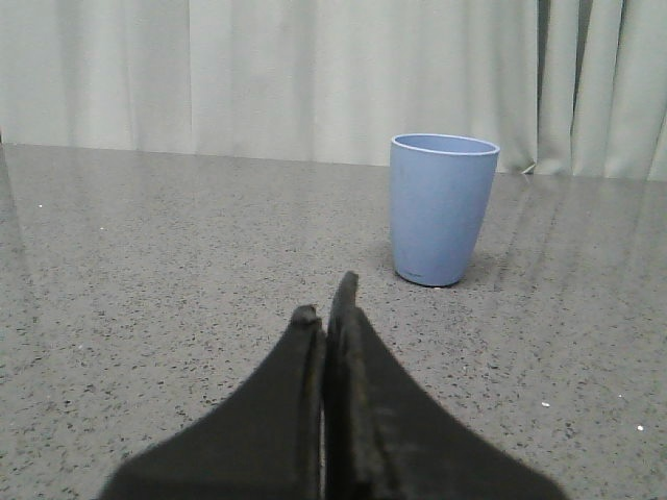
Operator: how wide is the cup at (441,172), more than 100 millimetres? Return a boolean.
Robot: False
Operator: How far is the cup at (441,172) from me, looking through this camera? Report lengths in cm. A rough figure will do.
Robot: 35 centimetres.
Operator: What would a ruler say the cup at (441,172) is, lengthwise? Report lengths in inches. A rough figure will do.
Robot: 5 inches.
